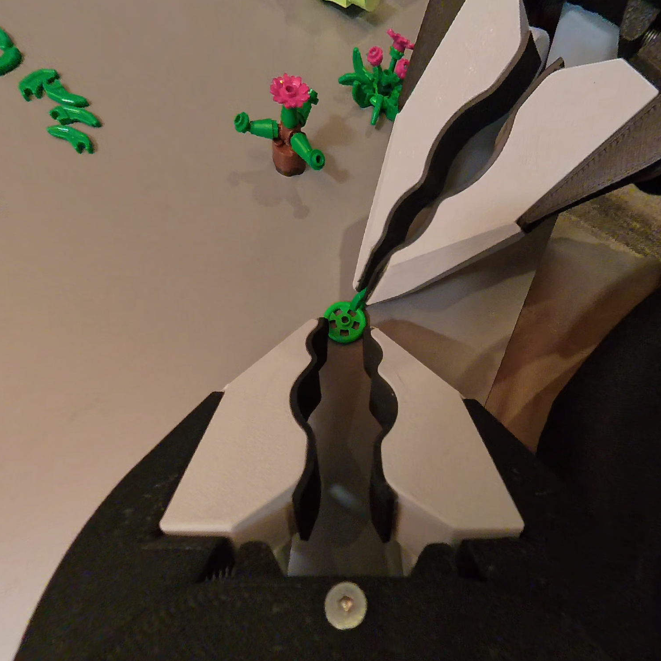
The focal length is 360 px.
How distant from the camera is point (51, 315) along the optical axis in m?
0.147

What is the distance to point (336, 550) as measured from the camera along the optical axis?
0.129 meters

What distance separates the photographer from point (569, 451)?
5.75 inches

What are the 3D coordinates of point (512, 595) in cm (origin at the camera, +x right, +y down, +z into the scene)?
(2.8, 4.1, 4.9)

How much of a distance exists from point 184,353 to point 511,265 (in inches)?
6.30

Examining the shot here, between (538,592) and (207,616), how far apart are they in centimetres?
4.9

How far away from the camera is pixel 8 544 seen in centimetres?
12.0

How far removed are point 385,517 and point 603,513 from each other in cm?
11.5

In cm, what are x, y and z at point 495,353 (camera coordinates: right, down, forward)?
(7.9, 1.2, 16.3)

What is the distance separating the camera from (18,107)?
0.176 metres

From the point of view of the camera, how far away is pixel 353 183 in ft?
0.605

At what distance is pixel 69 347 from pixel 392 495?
138 mm

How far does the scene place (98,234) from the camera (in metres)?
0.161

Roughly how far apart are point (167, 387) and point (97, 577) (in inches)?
3.65

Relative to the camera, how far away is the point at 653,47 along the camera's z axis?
0.088 metres

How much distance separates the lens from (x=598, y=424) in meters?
0.145

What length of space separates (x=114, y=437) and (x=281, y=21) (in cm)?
22.7

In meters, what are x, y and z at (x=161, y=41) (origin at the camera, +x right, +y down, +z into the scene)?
(-0.082, -0.141, 0.198)
